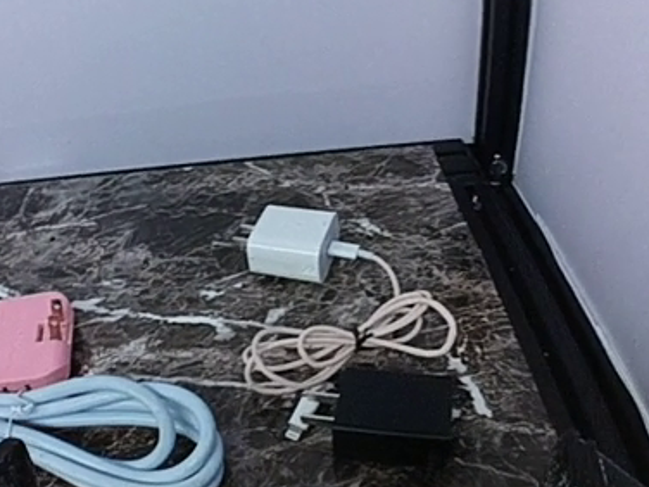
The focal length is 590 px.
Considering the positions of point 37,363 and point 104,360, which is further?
point 104,360

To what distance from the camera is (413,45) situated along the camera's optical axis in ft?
1.428

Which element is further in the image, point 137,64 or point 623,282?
point 137,64

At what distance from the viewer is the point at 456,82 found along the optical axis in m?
0.458

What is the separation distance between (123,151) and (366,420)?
33.0cm

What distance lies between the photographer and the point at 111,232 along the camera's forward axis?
382 millimetres

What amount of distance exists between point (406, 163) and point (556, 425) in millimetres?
233

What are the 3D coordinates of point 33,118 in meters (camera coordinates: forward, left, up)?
(0.438, 0.239, 0.099)

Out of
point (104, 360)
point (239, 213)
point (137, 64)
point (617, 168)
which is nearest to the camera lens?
point (104, 360)

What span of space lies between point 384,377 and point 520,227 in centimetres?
23.8

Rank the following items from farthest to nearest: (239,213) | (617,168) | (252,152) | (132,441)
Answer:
(252,152) > (239,213) > (617,168) > (132,441)

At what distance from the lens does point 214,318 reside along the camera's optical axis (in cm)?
31.7

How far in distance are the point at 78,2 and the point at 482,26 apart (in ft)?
1.016

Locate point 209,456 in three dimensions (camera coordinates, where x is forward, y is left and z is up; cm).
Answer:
(23.0, 4.6, -8.8)

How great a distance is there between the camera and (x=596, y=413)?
287 millimetres

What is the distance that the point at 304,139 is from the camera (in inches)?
18.74

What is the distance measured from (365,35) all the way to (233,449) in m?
0.311

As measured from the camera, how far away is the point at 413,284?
332 mm

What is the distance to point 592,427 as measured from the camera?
0.887 ft

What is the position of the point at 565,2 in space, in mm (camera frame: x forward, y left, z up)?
(347, -162, 155)

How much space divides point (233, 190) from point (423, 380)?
0.719ft

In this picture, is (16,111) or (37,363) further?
(16,111)

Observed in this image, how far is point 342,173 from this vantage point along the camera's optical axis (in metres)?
0.424
